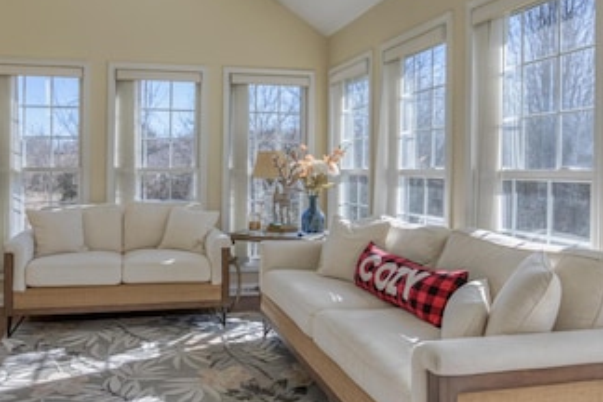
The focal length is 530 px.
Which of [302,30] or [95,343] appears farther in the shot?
[302,30]

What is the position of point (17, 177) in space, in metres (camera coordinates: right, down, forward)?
(-2.61, -0.22, 4.62)

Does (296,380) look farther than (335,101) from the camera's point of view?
No

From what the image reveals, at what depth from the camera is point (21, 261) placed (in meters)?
3.74

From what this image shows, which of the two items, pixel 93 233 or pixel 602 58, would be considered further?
pixel 93 233

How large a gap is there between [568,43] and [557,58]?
0.09 meters

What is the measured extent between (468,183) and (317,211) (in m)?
1.63

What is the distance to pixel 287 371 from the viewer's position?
3330mm

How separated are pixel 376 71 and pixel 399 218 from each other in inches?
47.3

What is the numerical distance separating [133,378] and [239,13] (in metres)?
3.48

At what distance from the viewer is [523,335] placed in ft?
6.18

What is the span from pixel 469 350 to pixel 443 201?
191cm

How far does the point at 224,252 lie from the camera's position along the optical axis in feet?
13.8

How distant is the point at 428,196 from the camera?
382 centimetres

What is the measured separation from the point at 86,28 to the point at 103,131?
37.8 inches

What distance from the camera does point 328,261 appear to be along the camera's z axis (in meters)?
3.57

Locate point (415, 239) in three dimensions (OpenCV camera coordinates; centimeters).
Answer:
(66, 22, 326)

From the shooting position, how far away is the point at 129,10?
4748mm

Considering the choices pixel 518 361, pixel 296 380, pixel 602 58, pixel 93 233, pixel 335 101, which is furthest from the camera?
pixel 335 101

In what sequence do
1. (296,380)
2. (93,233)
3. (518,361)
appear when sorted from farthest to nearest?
(93,233), (296,380), (518,361)

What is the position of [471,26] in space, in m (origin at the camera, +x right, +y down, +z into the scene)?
(0.97, -1.02, 3.12)

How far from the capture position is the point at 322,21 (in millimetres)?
5018

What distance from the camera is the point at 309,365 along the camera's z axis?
2.87m
